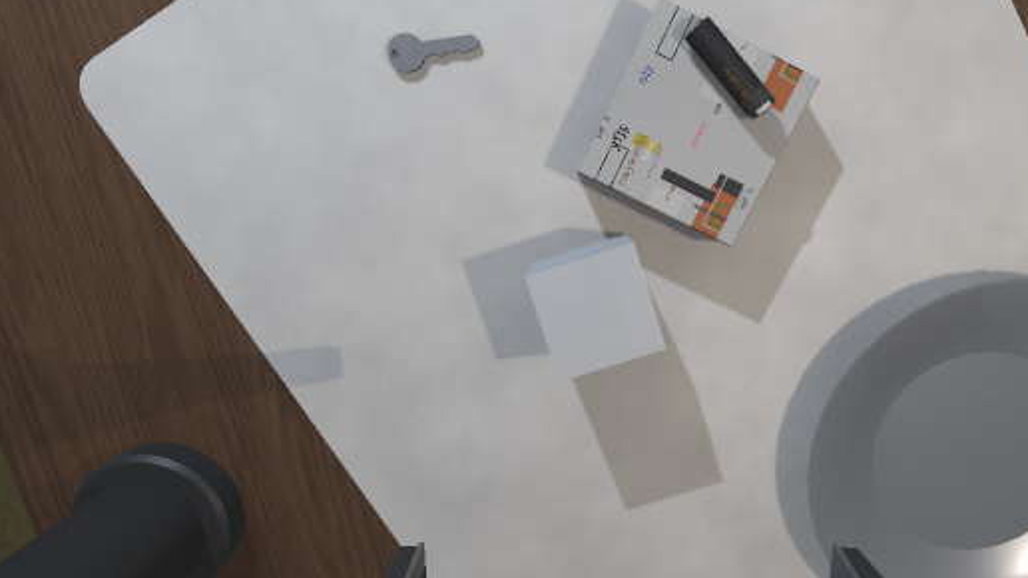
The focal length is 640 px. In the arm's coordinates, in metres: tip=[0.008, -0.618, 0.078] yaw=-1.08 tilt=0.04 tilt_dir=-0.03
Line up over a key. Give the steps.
Key: at (421, 50)
Spot straight below the gripper: (594, 356)
Offset right in the picture ~ -0.087 m
Offset up in the picture ~ 0.150 m
Picture right, in the arm's axes = (cos(yaw), sin(yaw)) = (cos(-1.08), sin(-1.08)) = (0.471, -0.882)
Picture up, in the arm's axes = (-sin(yaw), cos(yaw)) = (0.882, 0.471)
Move = offset right * picture right + offset up * picture up = -0.087 * (0.471, -0.882) + 0.150 * (0.882, 0.471) = (0.091, 0.147) m
New position = tip + move = (0.008, -0.618) + (0.091, 0.147) = (0.099, -0.471) m
Length of the move = sqrt(0.091**2 + 0.147**2) = 0.173 m
Lined up to begin with (within 0.02 m)? 0.173 >= 0.02, so no
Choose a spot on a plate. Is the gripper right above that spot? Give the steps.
Plate: at (1007, 457)
Spot straight below the gripper: (594, 356)
Offset right in the picture ~ 0.240 m
Offset up in the picture ~ -0.076 m
Picture right, in the arm's axes = (cos(yaw), sin(yaw)) = (cos(-1.08), sin(-1.08)) = (0.471, -0.882)
Picture up, in the arm's axes = (-sin(yaw), cos(yaw)) = (0.882, 0.471)
Move = offset right * picture right + offset up * picture up = 0.240 * (0.471, -0.882) + (-0.076) * (0.882, 0.471) = (0.046, -0.247) m
New position = tip + move = (0.008, -0.618) + (0.046, -0.247) = (0.054, -0.865) m
Length of the move = sqrt(0.046**2 + (-0.247)**2) = 0.251 m
Lined up (within 0.02 m)? 0.251 >= 0.02, so no
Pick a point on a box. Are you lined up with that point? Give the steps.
Box: at (692, 130)
Spot straight below the gripper: (594, 356)
Offset right in the picture ~ 0.049 m
Offset up in the picture ~ 0.106 m
Picture right, in the arm's axes = (cos(yaw), sin(yaw)) = (cos(-1.08), sin(-1.08)) = (0.471, -0.882)
Picture up, in the arm's axes = (-sin(yaw), cos(yaw)) = (0.882, 0.471)
Move = offset right * picture right + offset up * picture up = 0.049 * (0.471, -0.882) + 0.106 * (0.882, 0.471) = (0.117, 0.007) m
New position = tip + move = (0.008, -0.618) + (0.117, 0.007) = (0.125, -0.611) m
Length of the move = sqrt(0.117**2 + 0.007**2) = 0.117 m
Lined up (within 0.02 m)? 0.117 >= 0.02, so no
